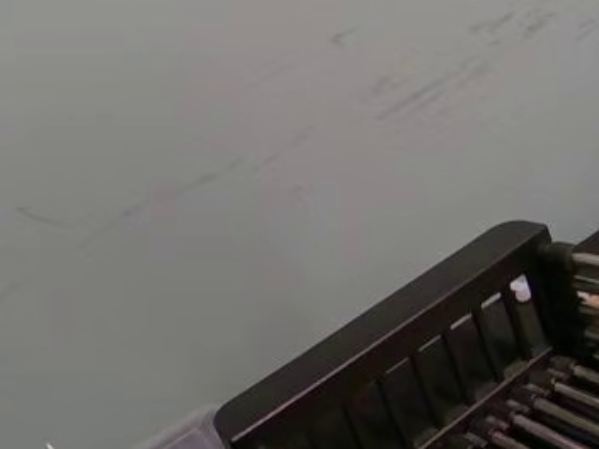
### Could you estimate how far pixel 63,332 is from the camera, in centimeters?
44.3 cm

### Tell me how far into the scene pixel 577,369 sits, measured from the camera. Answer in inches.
17.3 in

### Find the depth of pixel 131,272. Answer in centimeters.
44.8 cm

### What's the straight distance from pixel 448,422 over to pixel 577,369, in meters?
0.087 m

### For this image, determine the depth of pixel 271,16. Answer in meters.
0.427 m

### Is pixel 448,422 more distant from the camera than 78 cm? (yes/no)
No

